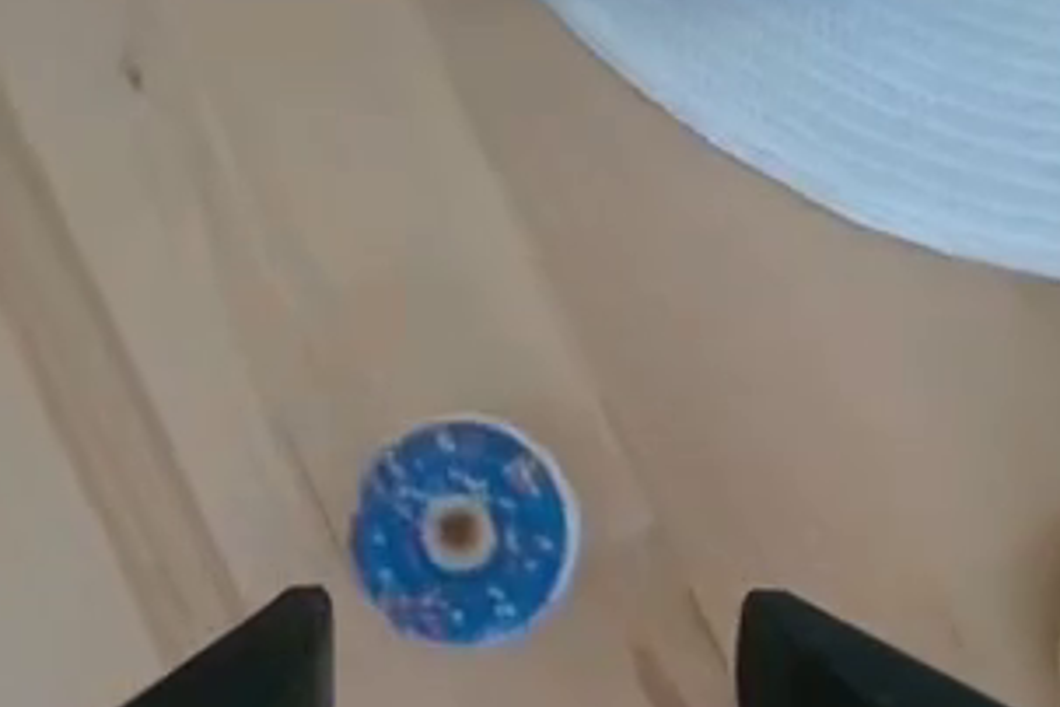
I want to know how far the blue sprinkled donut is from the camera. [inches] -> ~9.0 inches.
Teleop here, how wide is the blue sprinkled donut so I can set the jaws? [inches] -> ~1.8 inches.
